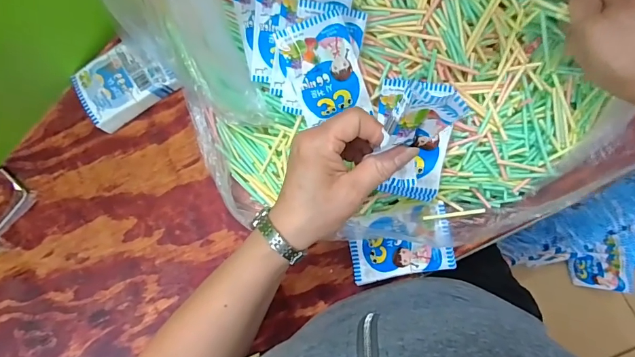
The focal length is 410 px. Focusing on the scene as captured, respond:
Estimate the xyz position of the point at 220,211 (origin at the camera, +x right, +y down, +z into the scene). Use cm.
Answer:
(-11.0, 3.8, 46.5)

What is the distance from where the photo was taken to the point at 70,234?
0.476 metres

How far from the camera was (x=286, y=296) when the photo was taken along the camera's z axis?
45.5 cm

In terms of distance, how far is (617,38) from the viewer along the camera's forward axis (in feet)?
1.040

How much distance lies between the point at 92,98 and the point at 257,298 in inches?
11.83

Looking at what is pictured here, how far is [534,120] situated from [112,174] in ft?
1.523

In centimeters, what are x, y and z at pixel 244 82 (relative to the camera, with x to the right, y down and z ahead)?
(-7.0, -9.2, 38.8)

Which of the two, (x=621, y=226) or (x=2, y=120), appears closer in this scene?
(x=2, y=120)

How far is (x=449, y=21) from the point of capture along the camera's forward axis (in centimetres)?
37.8

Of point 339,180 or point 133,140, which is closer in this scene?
point 339,180

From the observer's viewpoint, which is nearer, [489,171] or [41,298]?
[489,171]

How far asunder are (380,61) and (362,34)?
3.6cm

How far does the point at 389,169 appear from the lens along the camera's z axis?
0.301 metres

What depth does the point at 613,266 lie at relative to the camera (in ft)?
2.297

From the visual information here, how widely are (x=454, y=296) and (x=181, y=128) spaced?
1.128 ft

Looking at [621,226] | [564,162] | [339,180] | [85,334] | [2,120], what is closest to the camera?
[339,180]

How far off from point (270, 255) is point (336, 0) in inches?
9.34

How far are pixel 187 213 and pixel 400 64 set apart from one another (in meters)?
0.283

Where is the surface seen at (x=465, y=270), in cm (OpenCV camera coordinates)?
(18.4, 11.4, 50.3)

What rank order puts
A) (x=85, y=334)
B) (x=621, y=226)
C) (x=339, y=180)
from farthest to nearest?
(x=621, y=226) > (x=85, y=334) > (x=339, y=180)

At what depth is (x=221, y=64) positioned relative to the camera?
374 mm

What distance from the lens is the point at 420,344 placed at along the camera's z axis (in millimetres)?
244

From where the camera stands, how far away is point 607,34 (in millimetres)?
322
